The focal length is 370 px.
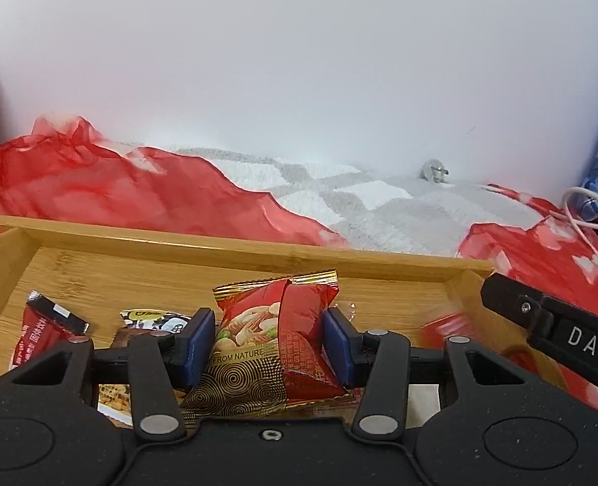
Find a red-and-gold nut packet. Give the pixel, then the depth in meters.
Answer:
[274,326], 0.131 meters

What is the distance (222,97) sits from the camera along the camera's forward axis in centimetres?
41.9

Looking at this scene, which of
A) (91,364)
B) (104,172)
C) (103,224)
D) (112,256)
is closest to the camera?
(91,364)

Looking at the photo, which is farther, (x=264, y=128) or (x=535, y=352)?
(x=264, y=128)

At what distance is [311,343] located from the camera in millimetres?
130

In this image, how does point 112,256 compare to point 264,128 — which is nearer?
point 112,256

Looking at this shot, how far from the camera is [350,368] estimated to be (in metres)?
0.10

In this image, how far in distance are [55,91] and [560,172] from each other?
0.78m

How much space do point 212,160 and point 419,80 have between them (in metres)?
0.27

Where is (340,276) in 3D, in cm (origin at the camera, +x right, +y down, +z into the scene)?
(2.8, 2.3, 25.6)

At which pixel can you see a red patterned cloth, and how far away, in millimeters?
(123, 191), 313 millimeters

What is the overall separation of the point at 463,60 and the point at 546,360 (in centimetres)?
38.0

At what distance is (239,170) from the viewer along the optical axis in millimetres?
385

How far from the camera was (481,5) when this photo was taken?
0.36m

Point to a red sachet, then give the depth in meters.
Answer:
(43, 326), 0.159 meters

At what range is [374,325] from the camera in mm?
227

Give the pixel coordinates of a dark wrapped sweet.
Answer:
(154, 323)

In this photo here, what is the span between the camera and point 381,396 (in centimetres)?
7.3

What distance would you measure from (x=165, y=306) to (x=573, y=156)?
0.64 metres

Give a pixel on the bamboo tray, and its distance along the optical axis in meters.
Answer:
(223, 245), 0.240 meters

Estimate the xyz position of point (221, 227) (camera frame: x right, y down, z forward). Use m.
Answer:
(-0.063, -0.013, 0.298)

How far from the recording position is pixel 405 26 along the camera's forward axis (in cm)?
37.6
